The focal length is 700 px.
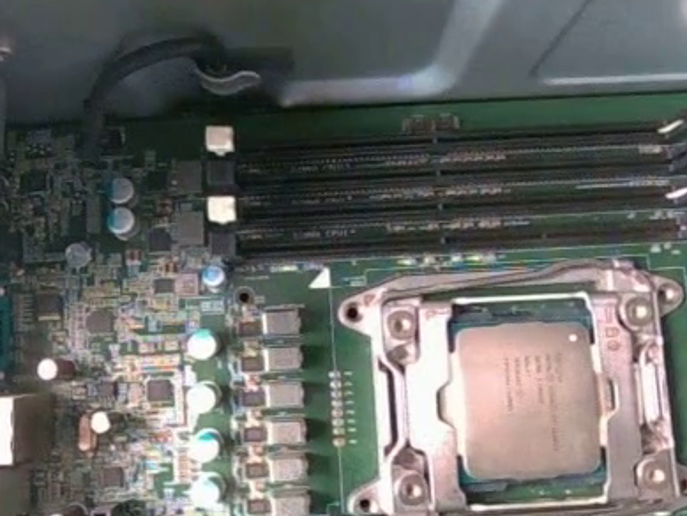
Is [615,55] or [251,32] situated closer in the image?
[251,32]

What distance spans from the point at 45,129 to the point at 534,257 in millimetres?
155

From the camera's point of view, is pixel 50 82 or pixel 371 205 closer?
pixel 50 82

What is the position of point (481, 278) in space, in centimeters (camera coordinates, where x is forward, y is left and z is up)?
(20.9, -4.1, -0.6)

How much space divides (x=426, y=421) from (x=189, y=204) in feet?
0.311

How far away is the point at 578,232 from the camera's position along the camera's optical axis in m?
0.212

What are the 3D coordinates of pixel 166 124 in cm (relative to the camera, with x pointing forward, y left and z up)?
(21.5, 5.5, 4.1)

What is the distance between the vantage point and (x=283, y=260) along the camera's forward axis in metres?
0.209

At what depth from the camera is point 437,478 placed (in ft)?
0.642

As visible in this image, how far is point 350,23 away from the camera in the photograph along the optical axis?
0.178 meters

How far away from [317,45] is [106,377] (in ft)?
0.370

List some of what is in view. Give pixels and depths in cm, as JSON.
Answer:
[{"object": "cpu cover", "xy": [654, 396], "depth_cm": 20.2}]

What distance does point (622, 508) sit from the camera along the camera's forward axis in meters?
0.199

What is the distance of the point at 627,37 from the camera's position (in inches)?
7.41

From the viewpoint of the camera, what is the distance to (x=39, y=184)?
21.1 cm

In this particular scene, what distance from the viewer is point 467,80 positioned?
20.8 cm

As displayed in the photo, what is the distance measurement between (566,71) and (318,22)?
0.259ft

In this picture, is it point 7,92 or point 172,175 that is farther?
point 172,175
